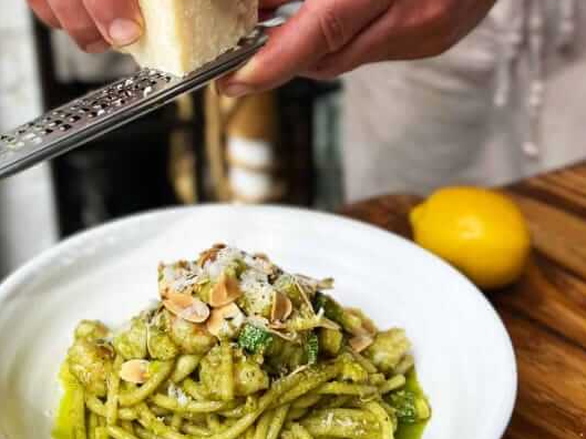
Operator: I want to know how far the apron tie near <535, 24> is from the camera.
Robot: about 977 millimeters
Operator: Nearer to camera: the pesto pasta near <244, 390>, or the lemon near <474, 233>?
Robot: the pesto pasta
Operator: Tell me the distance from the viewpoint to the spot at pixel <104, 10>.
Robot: about 634 millimeters
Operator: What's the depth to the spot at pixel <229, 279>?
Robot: about 604 millimeters
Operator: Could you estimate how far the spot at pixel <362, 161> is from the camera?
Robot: about 1134 millimeters
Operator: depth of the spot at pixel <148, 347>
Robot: about 615 millimeters
